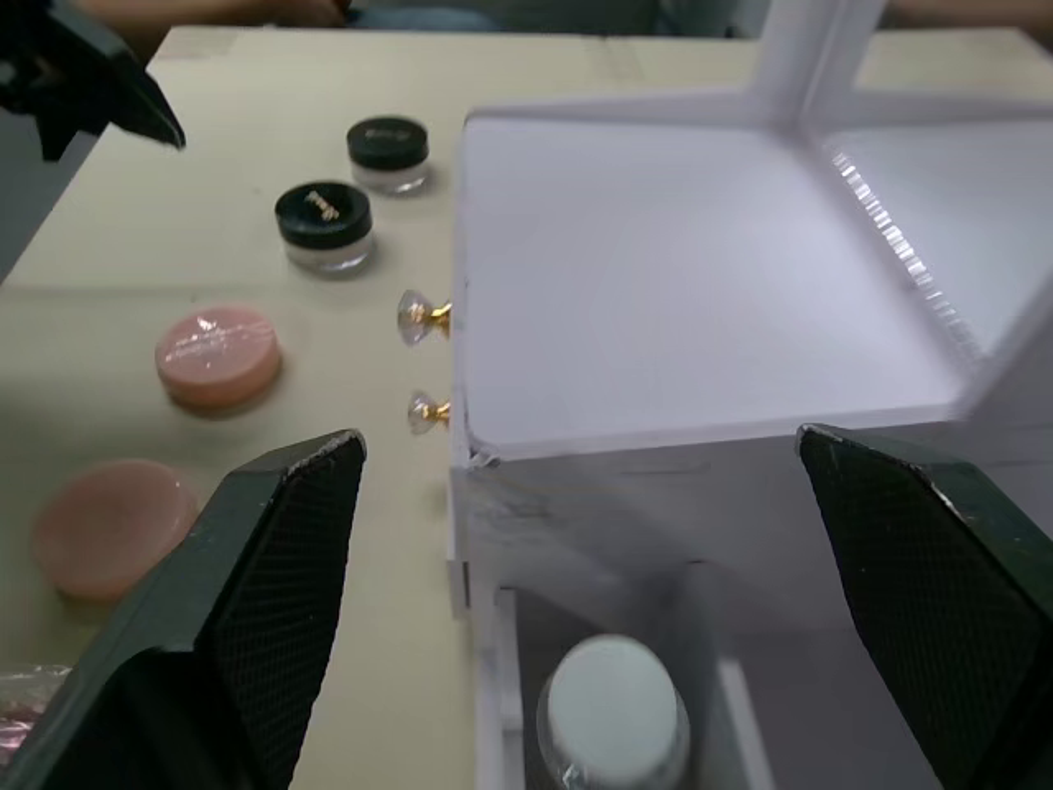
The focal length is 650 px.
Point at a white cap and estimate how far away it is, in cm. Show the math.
Location: (612, 695)
Opposite edges: (548, 711), (677, 711)
Apparent size = 677 - 548 = 129 px
True size ≈ 2.7 cm
Depth = focal length · true size / apparent size = 650 · 2.7 / 129 = 13.6 cm
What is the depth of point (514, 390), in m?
0.131
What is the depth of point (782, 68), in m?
0.232
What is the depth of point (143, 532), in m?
0.232
